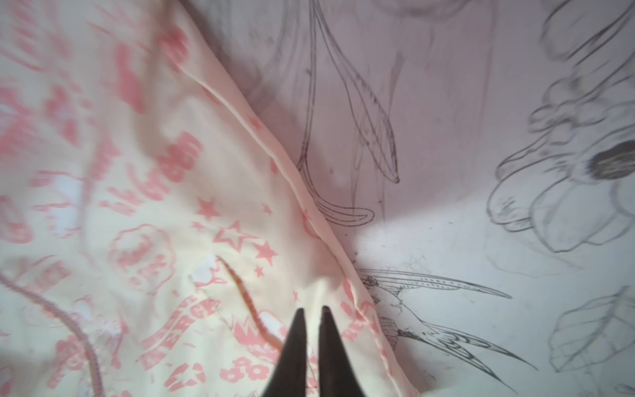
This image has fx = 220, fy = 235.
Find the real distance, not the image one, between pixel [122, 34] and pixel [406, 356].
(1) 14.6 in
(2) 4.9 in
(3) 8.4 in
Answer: (3)
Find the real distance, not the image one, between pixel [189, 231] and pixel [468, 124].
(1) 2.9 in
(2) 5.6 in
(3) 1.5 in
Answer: (2)
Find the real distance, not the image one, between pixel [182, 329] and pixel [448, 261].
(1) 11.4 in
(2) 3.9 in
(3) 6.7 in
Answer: (3)
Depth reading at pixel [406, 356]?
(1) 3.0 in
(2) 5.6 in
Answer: (2)
